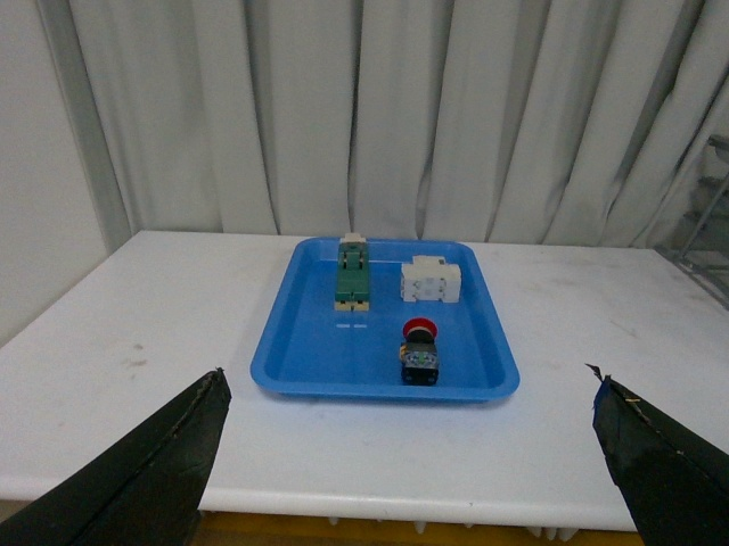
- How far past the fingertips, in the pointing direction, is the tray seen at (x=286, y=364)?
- About 301 mm.
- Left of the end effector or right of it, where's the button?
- Right.
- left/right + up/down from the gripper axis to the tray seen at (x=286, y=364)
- Left: 92 mm and down: 254 mm.
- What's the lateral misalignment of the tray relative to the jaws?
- Left: 92 mm.
